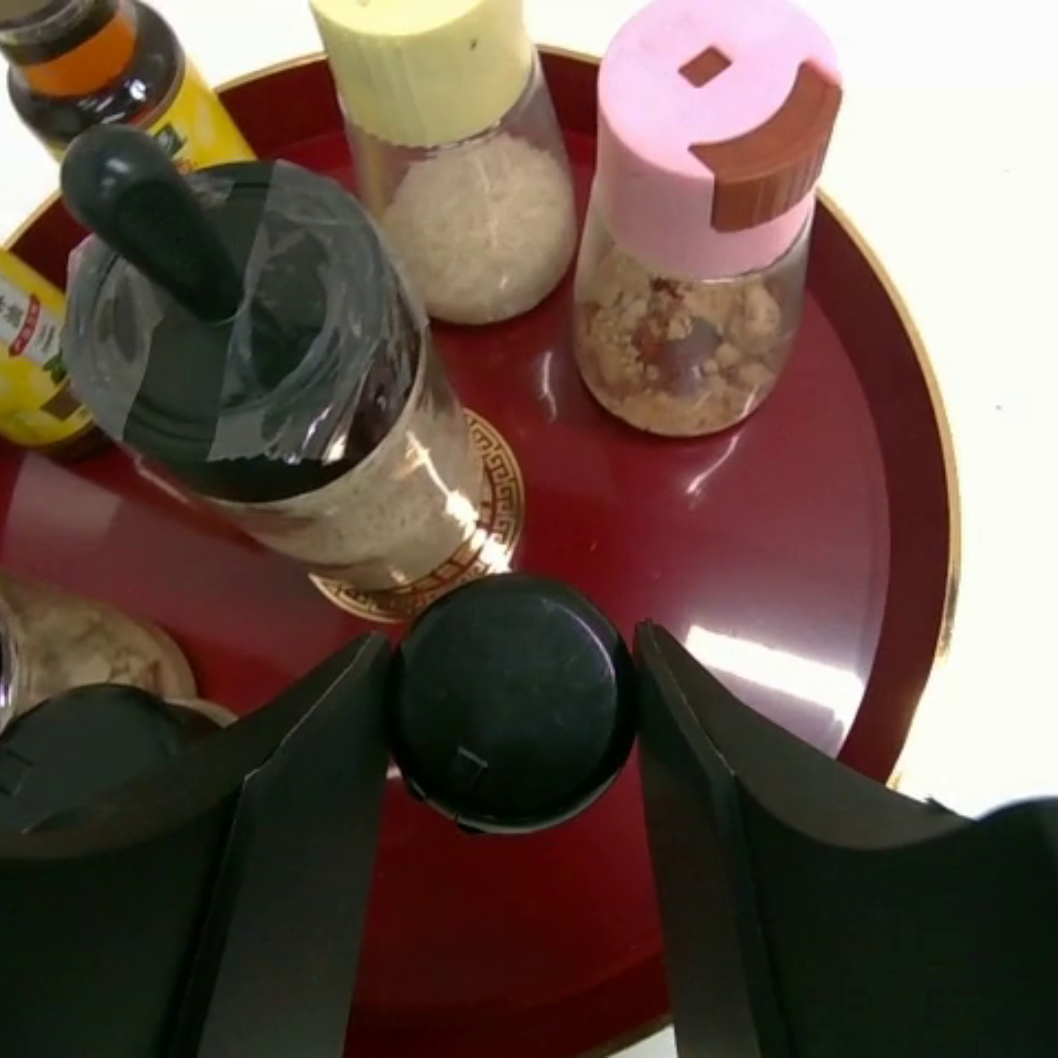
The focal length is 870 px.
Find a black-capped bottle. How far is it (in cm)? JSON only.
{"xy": [89, 60], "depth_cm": 16.9}
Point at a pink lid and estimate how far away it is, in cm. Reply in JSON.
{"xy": [717, 89], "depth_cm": 16.2}
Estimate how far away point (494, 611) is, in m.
0.135
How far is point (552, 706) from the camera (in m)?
0.131
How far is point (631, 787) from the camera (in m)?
0.231
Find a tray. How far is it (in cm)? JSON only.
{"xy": [790, 541], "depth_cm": 24.6}
